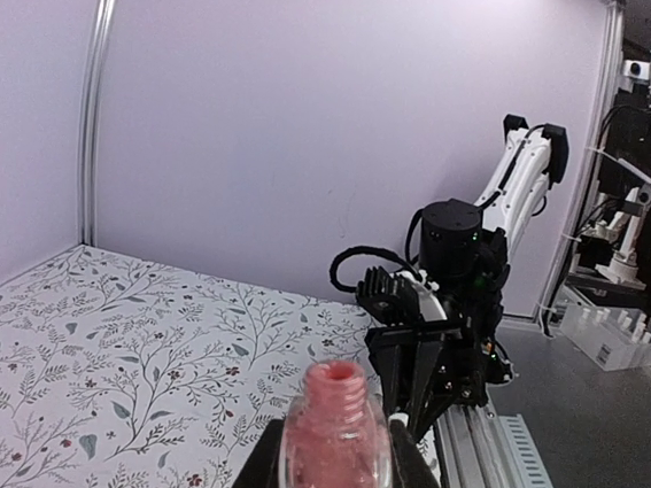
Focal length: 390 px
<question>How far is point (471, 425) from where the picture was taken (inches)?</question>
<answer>17.1 inches</answer>
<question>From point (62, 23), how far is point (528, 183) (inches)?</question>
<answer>33.0 inches</answer>
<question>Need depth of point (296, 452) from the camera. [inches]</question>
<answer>2.7 inches</answer>
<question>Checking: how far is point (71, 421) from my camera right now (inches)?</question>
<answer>12.7 inches</answer>
